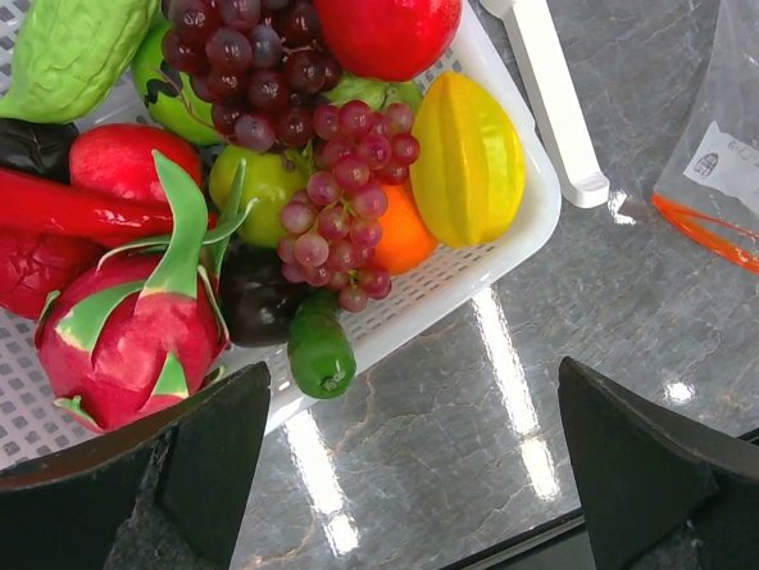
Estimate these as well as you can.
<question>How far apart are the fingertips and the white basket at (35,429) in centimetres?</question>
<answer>25.7cm</answer>
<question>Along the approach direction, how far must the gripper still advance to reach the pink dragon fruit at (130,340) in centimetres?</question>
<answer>7.1cm</answer>
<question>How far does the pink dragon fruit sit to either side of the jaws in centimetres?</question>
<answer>left 14.6cm</answer>
